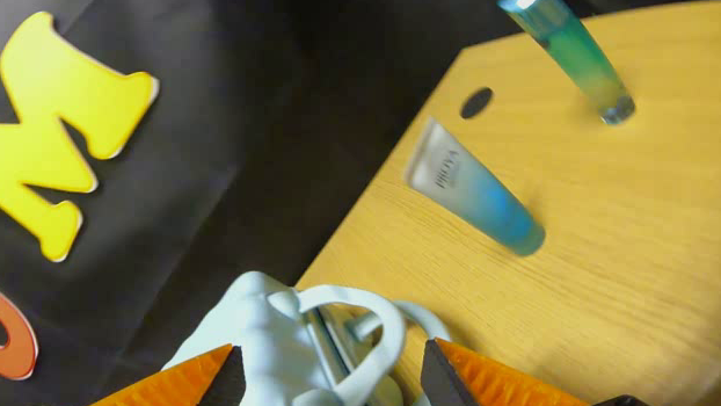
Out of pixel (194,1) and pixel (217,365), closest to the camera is pixel (217,365).
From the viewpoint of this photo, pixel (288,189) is 48.6 cm away.
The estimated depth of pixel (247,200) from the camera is 47.2 cm.
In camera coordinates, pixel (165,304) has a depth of 46.4 cm.
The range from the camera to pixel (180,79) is 41.2 cm.
